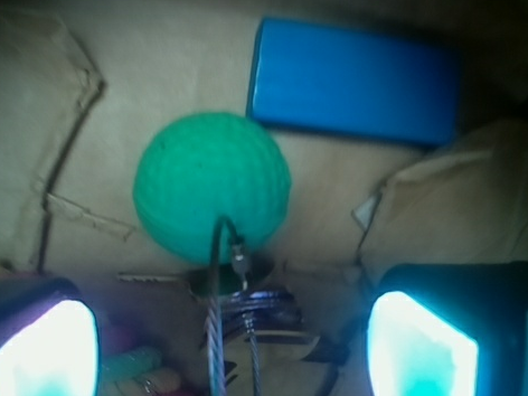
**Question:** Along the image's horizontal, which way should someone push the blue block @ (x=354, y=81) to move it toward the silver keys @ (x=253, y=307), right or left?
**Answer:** left

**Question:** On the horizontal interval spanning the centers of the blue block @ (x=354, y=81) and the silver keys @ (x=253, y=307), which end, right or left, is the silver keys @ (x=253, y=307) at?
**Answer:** left

